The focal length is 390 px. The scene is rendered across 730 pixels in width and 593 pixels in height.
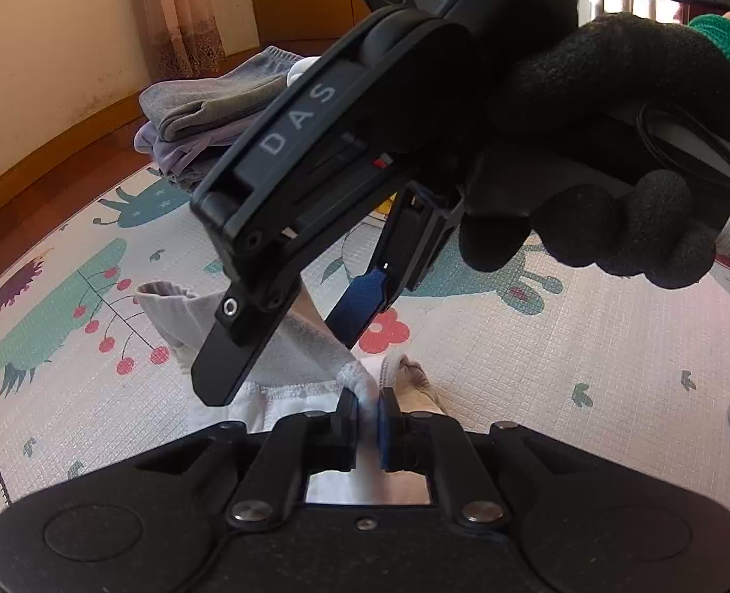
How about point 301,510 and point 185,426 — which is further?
point 185,426

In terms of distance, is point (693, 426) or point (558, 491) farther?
point (693, 426)

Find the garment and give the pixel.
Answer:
(308, 356)

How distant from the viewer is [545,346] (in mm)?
346

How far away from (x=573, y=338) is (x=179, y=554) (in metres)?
0.39

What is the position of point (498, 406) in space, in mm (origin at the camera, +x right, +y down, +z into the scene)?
(113, 92, 309)

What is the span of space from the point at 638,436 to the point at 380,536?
0.33 metres

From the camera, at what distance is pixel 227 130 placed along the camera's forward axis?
46.3 cm

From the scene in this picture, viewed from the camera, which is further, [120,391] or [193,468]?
[120,391]

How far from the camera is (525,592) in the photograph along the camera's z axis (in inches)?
1.55

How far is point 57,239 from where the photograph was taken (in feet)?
1.95

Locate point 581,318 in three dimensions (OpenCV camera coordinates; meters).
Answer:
(0.227, 0.022, 0.366)

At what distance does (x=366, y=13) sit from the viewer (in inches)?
44.35

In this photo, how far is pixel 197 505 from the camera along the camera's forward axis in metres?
0.06

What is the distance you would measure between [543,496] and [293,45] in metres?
1.76

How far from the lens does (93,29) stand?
88.4 cm

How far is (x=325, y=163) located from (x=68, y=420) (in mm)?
420

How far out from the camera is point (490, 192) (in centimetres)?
10.9
